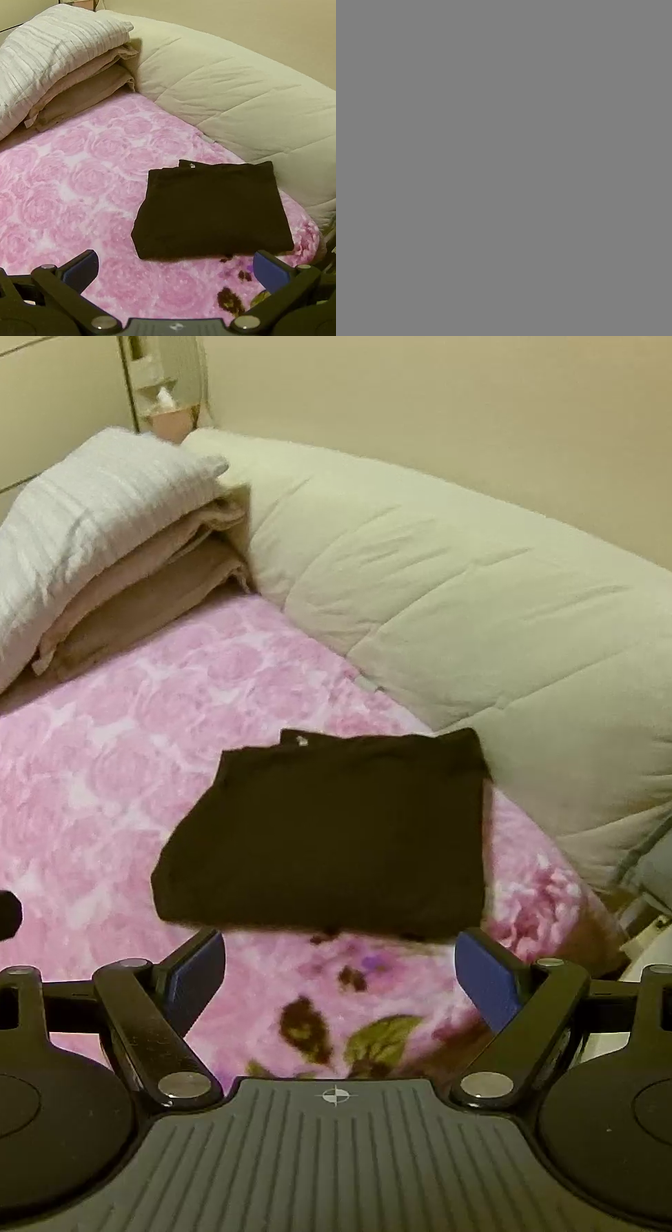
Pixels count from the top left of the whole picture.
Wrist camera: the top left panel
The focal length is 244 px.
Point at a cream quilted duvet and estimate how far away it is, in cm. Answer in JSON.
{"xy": [246, 92], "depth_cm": 57.6}
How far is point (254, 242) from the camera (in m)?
0.462
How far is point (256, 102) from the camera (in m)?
0.564
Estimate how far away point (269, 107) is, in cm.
54.5
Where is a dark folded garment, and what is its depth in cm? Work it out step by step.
Location: (212, 211)
Edges: (137, 213), (282, 204)
Size in pixels = sqrt((282 - 137)**2 + (213 - 204)**2) = 145 px
Actual size ~ 32.3 cm
Depth = focal length * actual size / size in pixels = 244 * 32.3 / 145 = 54.4 cm
